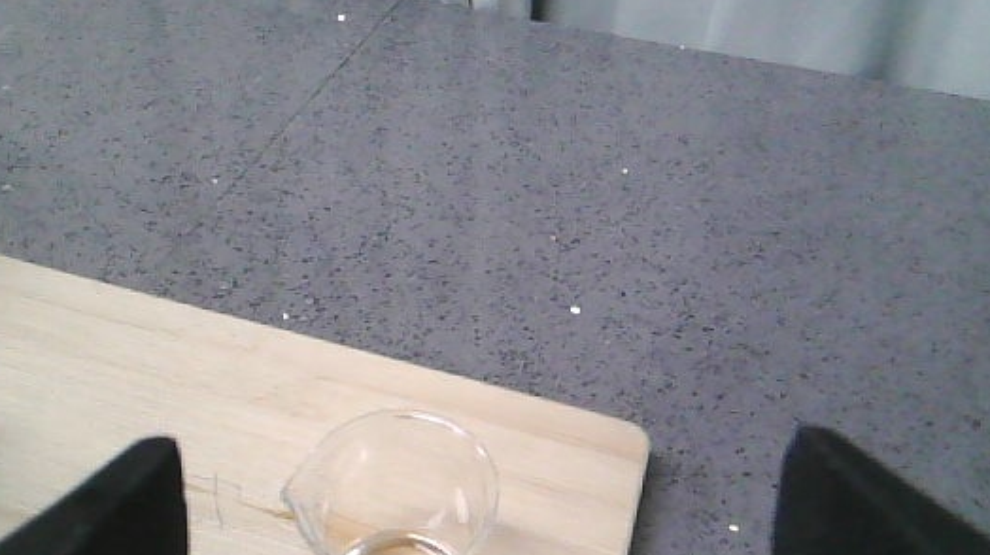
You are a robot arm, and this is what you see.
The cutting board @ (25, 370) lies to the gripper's left.
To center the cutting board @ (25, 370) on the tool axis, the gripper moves 161 millimeters to the left and 83 millimeters down.
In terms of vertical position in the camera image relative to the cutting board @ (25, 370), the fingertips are further down.
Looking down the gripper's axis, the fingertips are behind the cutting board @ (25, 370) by 192 millimeters.
